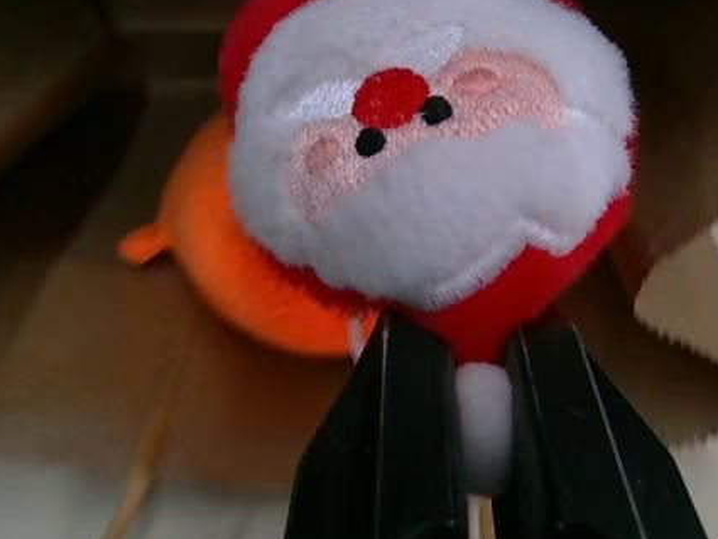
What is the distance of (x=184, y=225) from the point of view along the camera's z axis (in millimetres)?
155

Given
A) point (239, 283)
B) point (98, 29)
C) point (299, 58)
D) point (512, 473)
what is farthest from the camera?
point (98, 29)

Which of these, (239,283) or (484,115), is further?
(239,283)

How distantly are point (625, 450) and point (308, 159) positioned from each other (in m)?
0.05

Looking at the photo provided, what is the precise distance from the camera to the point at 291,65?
0.10 m

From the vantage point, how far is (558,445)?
6.4 centimetres

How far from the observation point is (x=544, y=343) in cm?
7.9

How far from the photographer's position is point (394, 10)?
0.318ft

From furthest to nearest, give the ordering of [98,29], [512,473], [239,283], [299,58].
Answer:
[98,29]
[239,283]
[299,58]
[512,473]

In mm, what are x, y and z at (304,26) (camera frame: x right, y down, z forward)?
(-8, -38, 103)

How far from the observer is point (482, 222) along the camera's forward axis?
0.248 feet

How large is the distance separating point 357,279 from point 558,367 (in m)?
0.03

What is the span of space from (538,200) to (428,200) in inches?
0.51

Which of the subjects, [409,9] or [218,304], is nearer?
[409,9]

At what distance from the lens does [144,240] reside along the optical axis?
180 millimetres

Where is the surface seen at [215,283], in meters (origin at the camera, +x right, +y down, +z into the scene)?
(-0.032, 0.003, 0.153)

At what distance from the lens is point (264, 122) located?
0.10 meters

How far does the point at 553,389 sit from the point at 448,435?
1.4cm

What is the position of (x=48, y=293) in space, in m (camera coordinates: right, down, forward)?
(-0.084, 0.006, 0.189)

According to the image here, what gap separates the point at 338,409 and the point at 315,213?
0.091ft

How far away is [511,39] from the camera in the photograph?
0.09 metres
